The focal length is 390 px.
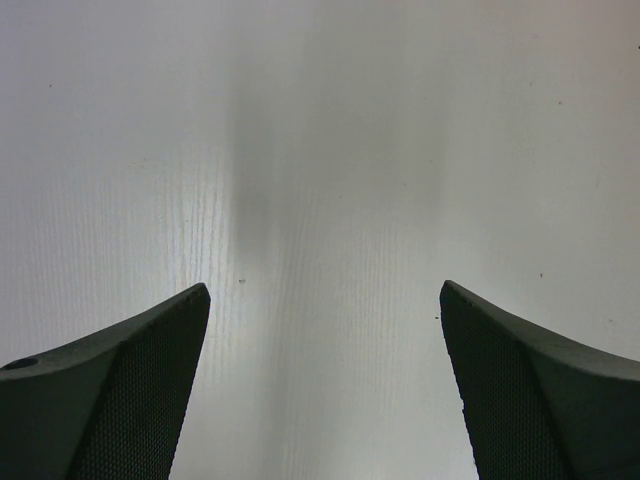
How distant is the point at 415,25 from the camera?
27.8cm

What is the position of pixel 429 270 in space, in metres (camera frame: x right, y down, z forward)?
(0.081, 0.023, 0.306)

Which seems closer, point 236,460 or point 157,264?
point 157,264

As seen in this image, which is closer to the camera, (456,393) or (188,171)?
(188,171)

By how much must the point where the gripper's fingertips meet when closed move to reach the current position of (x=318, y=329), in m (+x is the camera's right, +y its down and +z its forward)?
(-0.004, 0.048, 0.149)

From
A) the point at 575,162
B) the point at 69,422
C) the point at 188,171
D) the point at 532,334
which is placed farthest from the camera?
the point at 575,162

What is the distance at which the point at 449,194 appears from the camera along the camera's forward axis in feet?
0.983

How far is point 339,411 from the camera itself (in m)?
0.311

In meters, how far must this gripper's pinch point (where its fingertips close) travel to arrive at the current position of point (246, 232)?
0.144

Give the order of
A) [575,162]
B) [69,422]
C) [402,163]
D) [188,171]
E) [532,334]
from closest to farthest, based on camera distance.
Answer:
[69,422] → [532,334] → [188,171] → [402,163] → [575,162]

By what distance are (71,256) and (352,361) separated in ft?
0.707

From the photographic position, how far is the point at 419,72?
0.283 m

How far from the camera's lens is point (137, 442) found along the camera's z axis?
94mm

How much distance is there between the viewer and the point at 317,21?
0.268 meters

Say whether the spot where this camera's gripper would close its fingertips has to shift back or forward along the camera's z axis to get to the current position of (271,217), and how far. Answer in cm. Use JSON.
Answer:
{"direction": "forward", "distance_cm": 13.2}

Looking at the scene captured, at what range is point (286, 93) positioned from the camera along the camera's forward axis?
0.271m

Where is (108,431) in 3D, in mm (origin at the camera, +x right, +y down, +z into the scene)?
(-45, 40, 81)

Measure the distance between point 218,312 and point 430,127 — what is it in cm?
20.7

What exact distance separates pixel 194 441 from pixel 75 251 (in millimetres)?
165

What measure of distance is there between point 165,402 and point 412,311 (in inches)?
9.04

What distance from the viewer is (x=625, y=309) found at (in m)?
0.340

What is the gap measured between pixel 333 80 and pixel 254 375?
0.224m

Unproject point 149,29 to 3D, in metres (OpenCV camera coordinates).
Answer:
(-0.115, -0.139, 0.253)

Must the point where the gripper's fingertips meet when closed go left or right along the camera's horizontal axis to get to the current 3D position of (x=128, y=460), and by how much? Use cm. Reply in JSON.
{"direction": "left", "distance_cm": 4.4}

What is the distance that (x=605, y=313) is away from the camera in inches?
13.27

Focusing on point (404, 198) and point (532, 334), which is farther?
point (404, 198)
